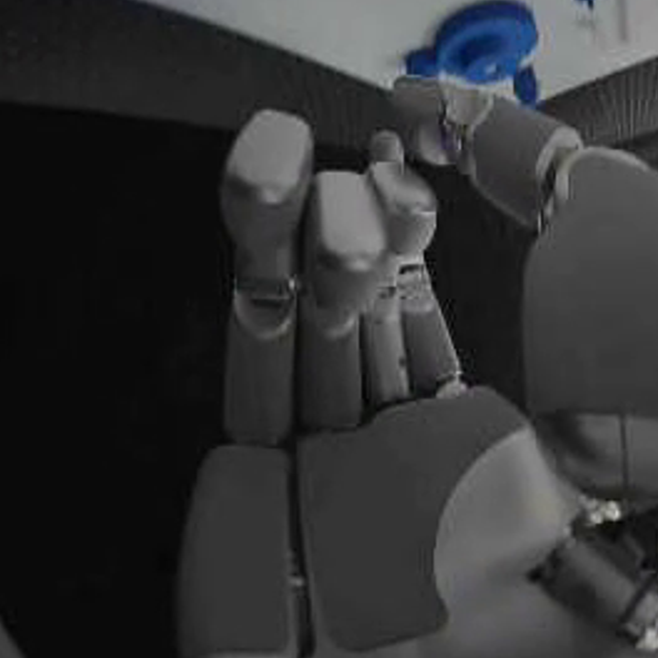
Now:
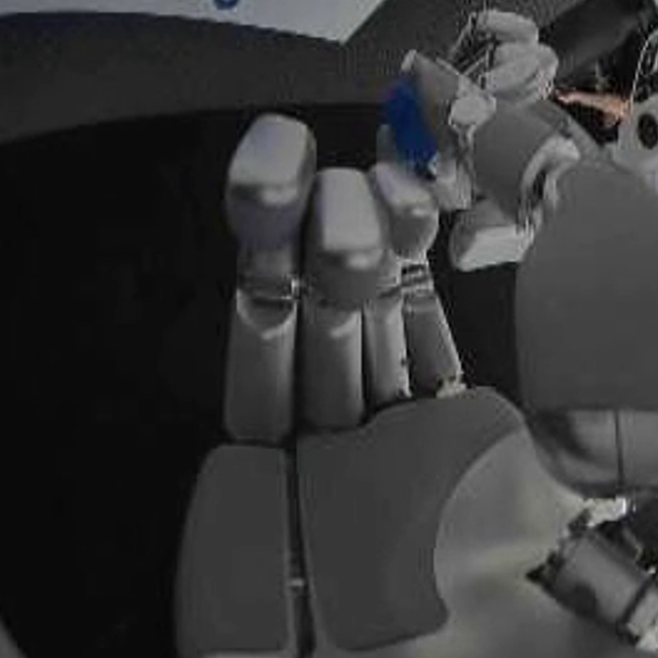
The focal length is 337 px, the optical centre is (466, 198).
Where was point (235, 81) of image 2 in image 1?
[371, 135]
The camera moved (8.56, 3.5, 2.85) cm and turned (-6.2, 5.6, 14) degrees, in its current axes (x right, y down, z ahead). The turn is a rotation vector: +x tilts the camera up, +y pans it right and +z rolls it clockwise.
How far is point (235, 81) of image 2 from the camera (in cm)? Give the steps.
Same point in image 1: (371, 135)
Lens distortion: too large to triangulate
Estimated depth ≈ 27.1 cm
